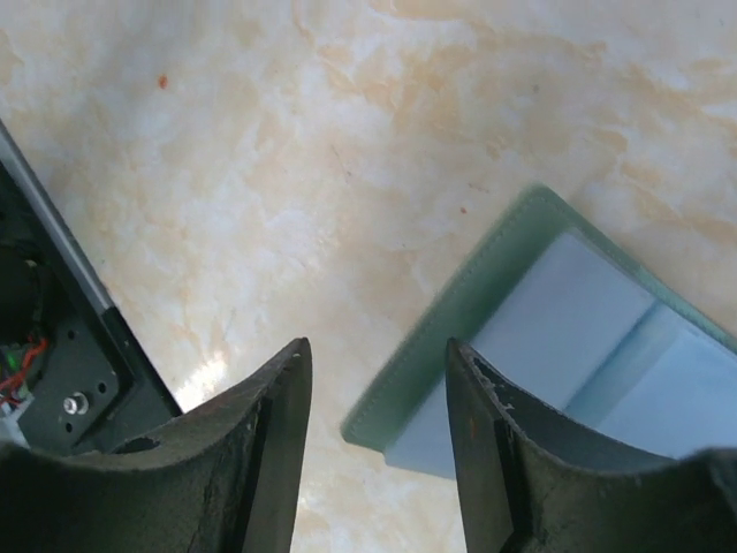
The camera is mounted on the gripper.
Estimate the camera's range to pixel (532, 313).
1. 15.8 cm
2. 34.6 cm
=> 1
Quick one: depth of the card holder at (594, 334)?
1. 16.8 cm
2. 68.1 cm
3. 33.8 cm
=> 1
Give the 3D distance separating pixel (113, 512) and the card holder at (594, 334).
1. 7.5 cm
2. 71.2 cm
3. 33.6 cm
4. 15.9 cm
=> 4
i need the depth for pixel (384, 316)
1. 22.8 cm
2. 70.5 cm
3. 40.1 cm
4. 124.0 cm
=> 1
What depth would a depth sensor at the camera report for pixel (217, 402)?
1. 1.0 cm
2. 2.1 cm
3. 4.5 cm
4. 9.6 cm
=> 4
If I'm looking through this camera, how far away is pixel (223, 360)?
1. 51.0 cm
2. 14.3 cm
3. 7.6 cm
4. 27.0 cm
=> 4
